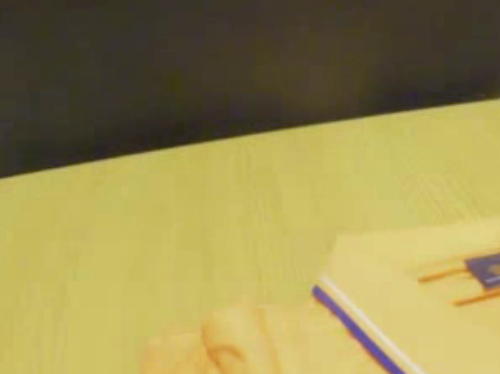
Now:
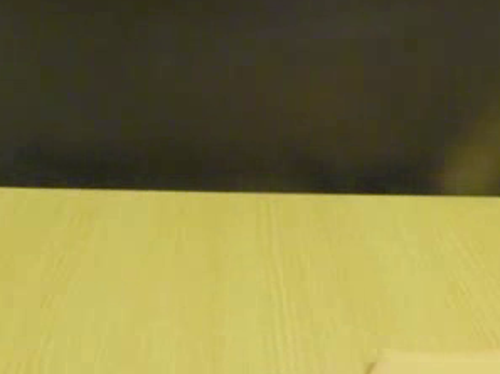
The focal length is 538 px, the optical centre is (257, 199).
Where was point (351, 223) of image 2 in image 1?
[325, 151]
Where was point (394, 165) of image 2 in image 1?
[359, 98]
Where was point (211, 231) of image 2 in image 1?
[204, 177]
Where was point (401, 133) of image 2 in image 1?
[357, 68]
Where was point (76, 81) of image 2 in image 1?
[69, 75]
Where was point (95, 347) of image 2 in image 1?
[113, 277]
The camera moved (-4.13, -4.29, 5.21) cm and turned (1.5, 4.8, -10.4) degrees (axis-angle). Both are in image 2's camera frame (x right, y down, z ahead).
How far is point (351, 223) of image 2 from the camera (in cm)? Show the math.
Match in image 1: (325, 151)
Lens distortion: too large to triangulate
Depth: about 37.3 cm
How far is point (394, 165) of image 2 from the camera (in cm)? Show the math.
Match in image 1: (359, 98)
Lens distortion: too large to triangulate
Depth: about 41.0 cm
